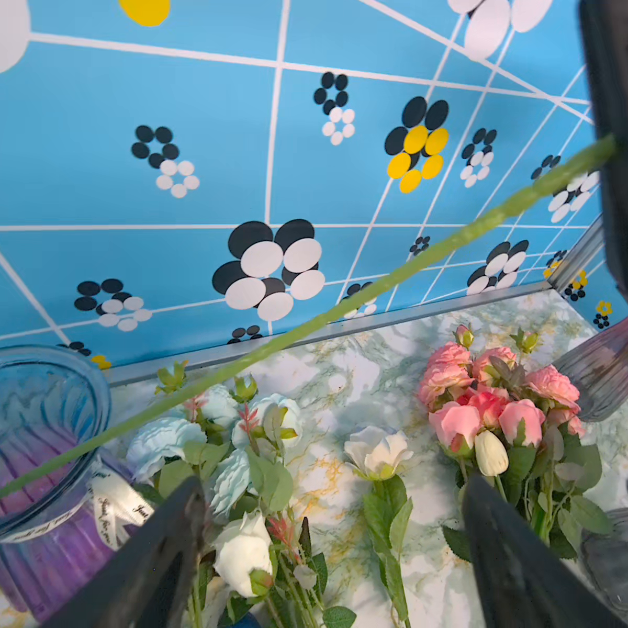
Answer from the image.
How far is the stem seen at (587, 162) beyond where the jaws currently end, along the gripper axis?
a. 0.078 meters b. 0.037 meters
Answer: b
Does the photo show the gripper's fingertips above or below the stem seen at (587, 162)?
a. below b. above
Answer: a
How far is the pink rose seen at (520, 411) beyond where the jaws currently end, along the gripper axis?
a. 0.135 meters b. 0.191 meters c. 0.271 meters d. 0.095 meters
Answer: c
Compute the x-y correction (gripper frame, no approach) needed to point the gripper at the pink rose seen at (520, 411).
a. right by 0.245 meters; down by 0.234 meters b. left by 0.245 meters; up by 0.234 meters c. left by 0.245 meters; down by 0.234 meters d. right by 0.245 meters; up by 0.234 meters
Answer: a
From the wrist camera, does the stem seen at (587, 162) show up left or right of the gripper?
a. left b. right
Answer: b
